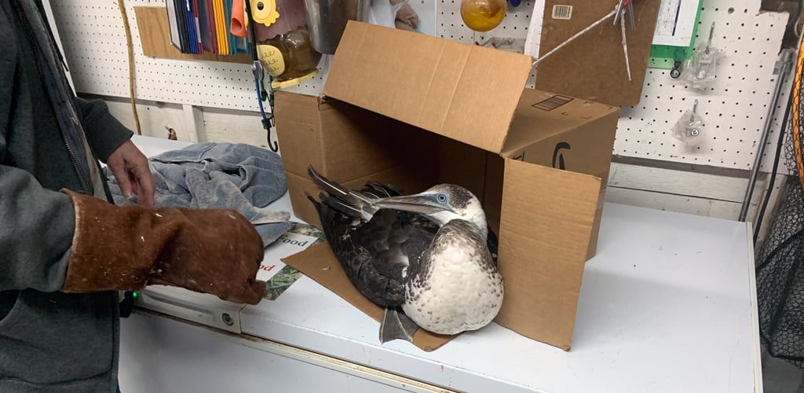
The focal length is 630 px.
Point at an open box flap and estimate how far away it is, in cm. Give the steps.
Pixel: (430, 82)
Edges: (334, 58), (515, 103)
Size in the image = √((515 − 334)² + (103 − 58)²) = 187 px
Physical size ≈ 33.4 cm
Depth = focal length × physical size / size in the image = 630 × 33.4 / 187 = 112.5 cm
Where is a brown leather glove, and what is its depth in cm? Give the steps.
Pixel: (162, 250)
Edges: (72, 241), (261, 259)
Size in the image = √((261 − 72)² + (259 − 241)²) = 190 px
Physical size ≈ 28.4 cm
Depth = focal length × physical size / size in the image = 630 × 28.4 / 190 = 94.2 cm
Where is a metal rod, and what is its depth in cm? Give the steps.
Pixel: (766, 133)
Edges: (740, 220), (789, 49)
Size in the image = √((789 − 740)² + (220 − 49)²) = 178 px
Physical size ≈ 39.6 cm
Depth = focal length × physical size / size in the image = 630 × 39.6 / 178 = 140.2 cm
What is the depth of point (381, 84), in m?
1.19
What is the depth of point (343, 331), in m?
1.10
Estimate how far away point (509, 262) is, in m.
1.05
